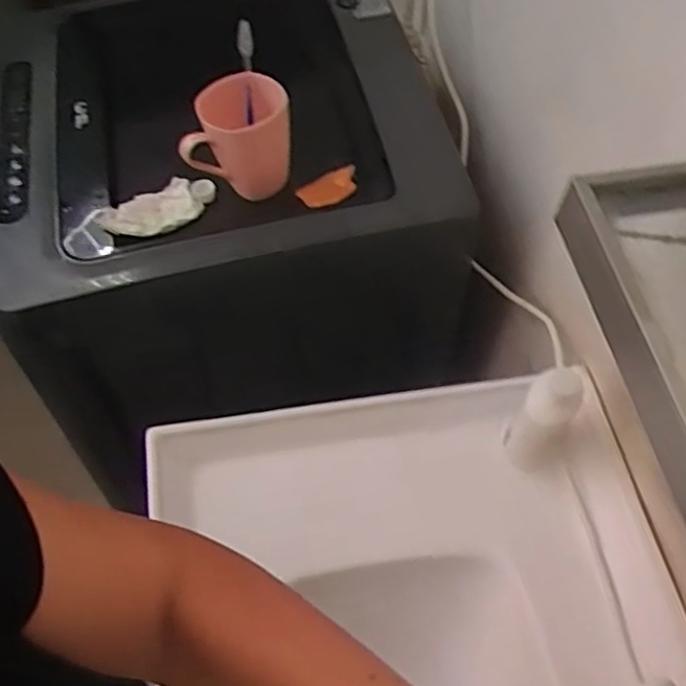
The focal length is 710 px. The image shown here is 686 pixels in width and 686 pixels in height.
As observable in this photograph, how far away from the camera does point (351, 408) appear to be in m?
0.724

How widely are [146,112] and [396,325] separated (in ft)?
2.185

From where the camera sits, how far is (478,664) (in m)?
0.630

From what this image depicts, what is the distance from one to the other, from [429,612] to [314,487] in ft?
0.516

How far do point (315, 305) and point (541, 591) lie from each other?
38.5 cm

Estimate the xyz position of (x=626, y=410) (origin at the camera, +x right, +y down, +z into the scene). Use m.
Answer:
(0.269, 0.064, 0.669)

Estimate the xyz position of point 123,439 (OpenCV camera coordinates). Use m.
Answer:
(-0.266, 0.117, 0.856)

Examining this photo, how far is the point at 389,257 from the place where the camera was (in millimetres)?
785

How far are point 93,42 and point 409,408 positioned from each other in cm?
78.9

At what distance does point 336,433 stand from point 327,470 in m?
0.038

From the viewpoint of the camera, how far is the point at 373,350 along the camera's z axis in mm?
894

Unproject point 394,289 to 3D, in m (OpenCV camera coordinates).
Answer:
(0.061, -0.063, 0.829)

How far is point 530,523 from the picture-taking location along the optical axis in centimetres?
68.6

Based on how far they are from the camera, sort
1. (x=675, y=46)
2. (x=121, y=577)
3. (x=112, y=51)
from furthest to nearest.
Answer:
(x=112, y=51), (x=675, y=46), (x=121, y=577)

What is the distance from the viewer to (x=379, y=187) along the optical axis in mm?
795

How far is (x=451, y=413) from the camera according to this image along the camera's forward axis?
73.4 centimetres

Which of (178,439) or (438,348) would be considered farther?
(438,348)

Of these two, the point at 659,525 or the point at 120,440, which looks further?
the point at 120,440

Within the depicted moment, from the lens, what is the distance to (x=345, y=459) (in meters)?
0.708

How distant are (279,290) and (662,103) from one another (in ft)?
1.393

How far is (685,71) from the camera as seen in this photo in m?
0.626

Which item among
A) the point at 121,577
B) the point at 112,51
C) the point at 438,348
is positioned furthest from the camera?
the point at 112,51

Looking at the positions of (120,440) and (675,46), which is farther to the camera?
(120,440)
